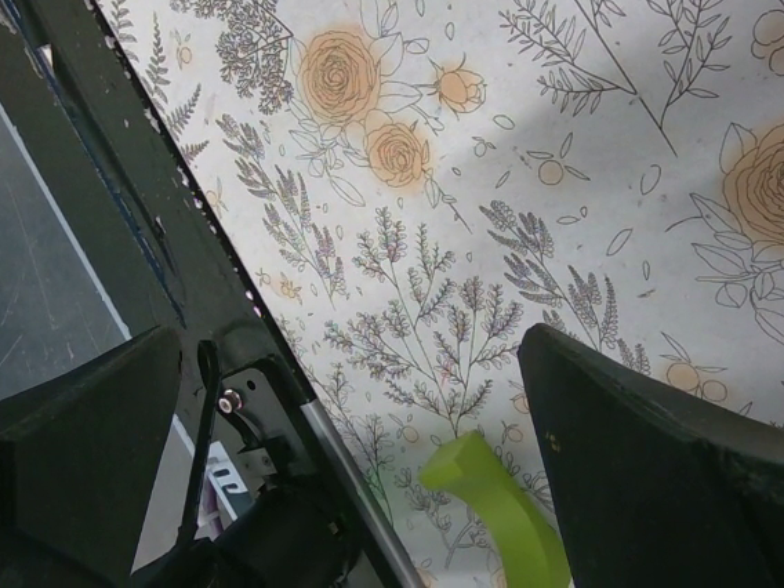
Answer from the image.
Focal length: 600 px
Looking at the image, does the floral table cover at column 521, row 126 sit to the right of the end effector? Return JSON.
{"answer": true}
How much does the wrist need to advance for the fingertips to be even with the floral table cover at column 521, row 126, in inches? Return JSON.
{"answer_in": 3.9}
